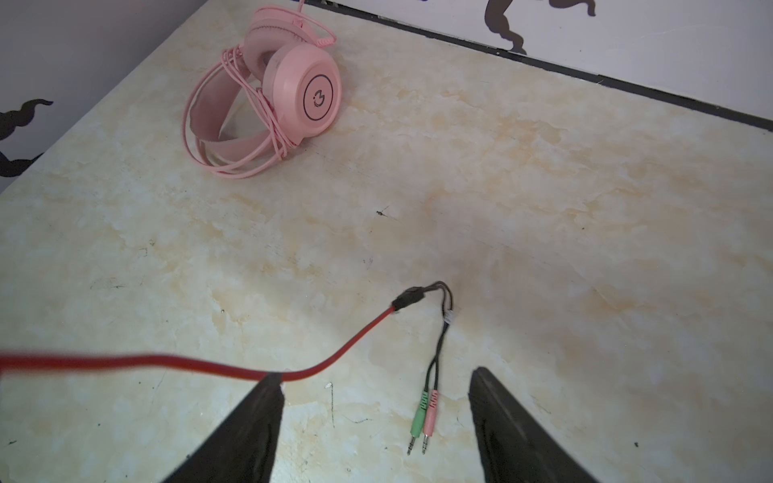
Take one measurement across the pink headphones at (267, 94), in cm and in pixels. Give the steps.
Real span ≈ 15.9 cm
Endpoints: (221, 58), (316, 134)
Apparent span = √((316 - 221)² + (134 - 58)²) = 122 px
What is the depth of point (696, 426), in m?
0.22
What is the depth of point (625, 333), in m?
0.25
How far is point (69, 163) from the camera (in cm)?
41.9
